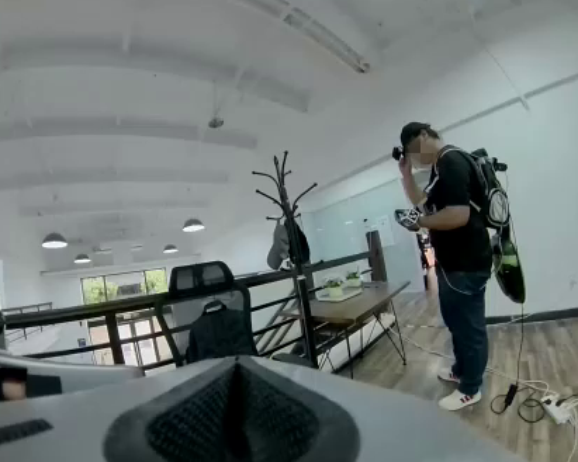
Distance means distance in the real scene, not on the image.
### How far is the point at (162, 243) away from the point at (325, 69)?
5.69 m.

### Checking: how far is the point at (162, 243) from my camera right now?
5.43 m.

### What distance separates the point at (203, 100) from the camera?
2.73 m.

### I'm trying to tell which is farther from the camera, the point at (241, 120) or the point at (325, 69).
The point at (241, 120).

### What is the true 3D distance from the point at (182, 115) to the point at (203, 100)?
0.46 m.

